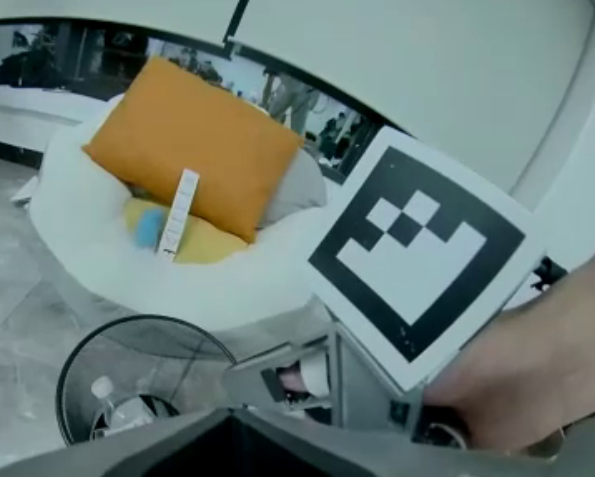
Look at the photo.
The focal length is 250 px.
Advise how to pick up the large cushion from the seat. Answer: Pinch it firmly by an edge or corner and lift slowly so the items resting in front of it aren't knocked over.
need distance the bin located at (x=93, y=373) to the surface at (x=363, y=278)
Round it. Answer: around 14 inches
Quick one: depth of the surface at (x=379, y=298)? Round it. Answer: around 4 inches
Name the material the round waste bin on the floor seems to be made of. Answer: Dark metal mesh
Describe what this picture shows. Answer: A tilted view from a gripper shows a white round seat with an orange cushion, a smaller yellow one, a blue item and a long white strip on it, with a mesh bin holding a clear bottle below and a black-and-white square marker near someone's arm on the right.
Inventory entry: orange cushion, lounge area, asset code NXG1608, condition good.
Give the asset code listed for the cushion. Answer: NXG1608
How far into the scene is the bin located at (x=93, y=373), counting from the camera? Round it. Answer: around 9 inches
